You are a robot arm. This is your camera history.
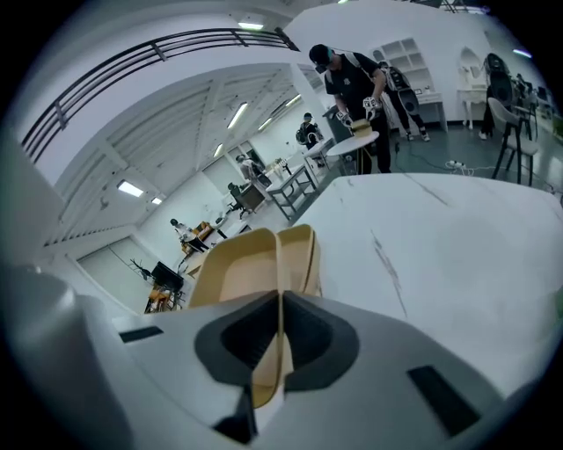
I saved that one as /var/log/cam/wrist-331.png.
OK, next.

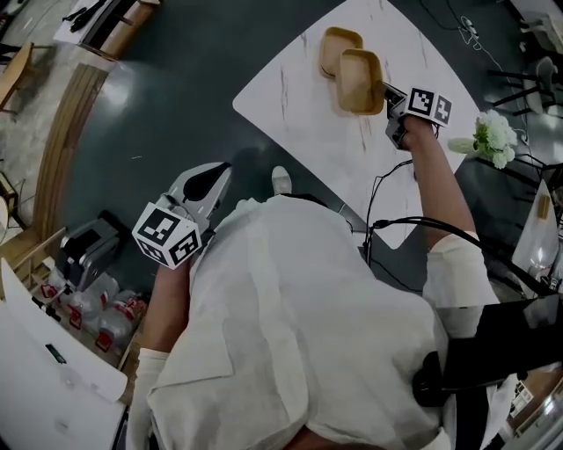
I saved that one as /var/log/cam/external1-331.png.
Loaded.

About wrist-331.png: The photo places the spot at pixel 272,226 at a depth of 9 feet.
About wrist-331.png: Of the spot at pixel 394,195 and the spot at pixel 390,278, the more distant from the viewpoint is the spot at pixel 394,195.
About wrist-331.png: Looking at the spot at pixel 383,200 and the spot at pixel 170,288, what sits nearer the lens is the spot at pixel 383,200.
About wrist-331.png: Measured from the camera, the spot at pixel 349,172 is 6 feet away.
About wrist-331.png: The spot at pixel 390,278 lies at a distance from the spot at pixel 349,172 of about 6 feet.
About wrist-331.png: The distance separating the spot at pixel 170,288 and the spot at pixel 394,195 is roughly 15 feet.
